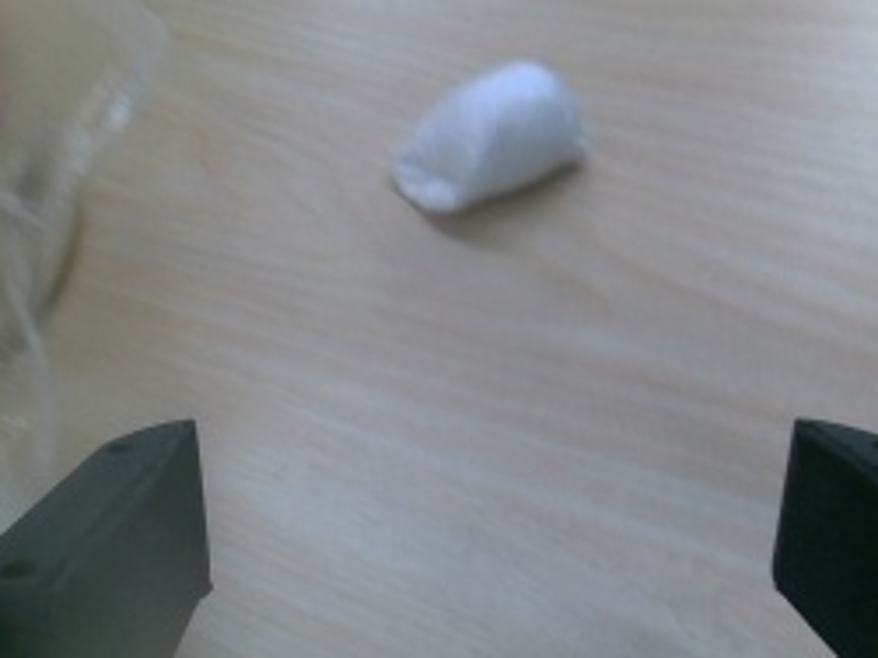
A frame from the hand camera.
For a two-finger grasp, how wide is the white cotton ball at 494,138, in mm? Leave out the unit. 27
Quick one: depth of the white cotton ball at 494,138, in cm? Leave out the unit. 17.8
